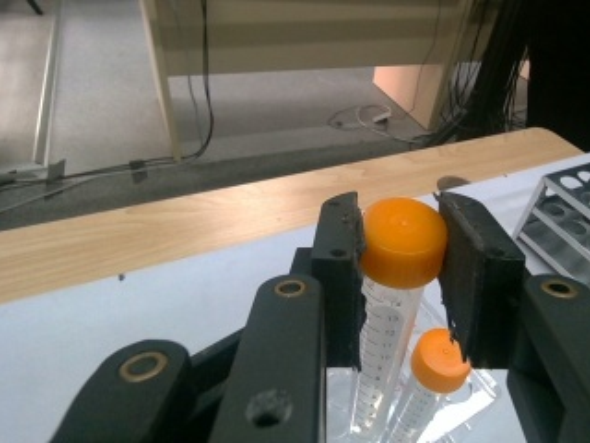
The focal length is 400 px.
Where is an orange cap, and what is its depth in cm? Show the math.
Location: (404, 227)
Endpoints: (367, 242), (445, 242)
Apparent span = 445 − 367 = 78 px
Physical span ≈ 2.0 cm
Distance = focal length × physical span ÷ apparent span = 400 × 2.0 ÷ 78 = 10.3 cm
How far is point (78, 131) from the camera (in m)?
1.584
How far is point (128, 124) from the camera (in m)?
1.668
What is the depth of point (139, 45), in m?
2.299
